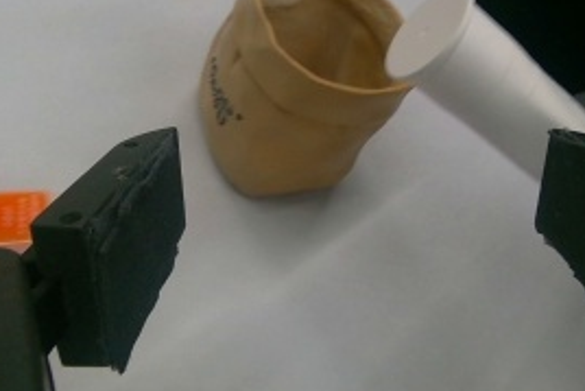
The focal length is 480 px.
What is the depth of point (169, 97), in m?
0.23
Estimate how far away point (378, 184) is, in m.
0.24
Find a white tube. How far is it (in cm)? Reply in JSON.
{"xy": [455, 55], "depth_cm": 10.8}
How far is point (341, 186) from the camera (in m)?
0.23
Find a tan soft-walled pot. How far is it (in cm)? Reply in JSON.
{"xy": [300, 95], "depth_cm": 15.8}
